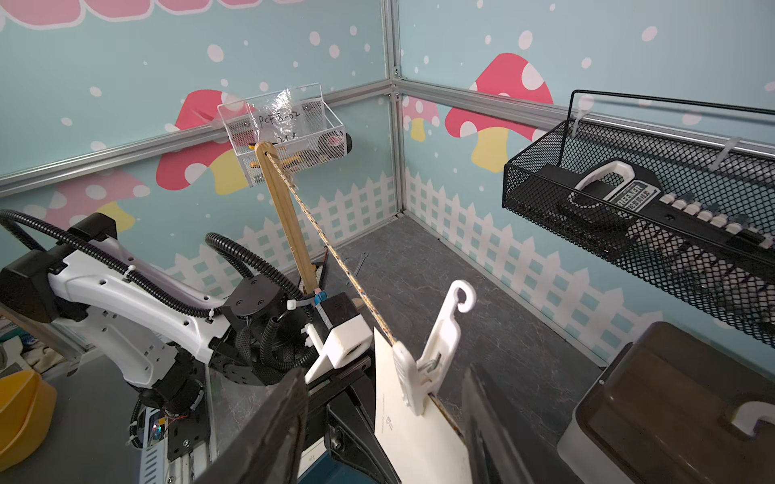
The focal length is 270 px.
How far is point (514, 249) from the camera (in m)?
0.693
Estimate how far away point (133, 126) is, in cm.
56.8
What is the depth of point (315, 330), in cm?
25.3
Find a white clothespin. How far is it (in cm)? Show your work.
Location: (421, 375)
Endpoints: (403, 393), (458, 280)
Apparent span = √((458 − 403)² + (393 − 280)²) = 126 px
True span ≈ 6.6 cm
Distance = focal length × true span ÷ apparent span = 270 × 6.6 ÷ 126 = 14.1 cm
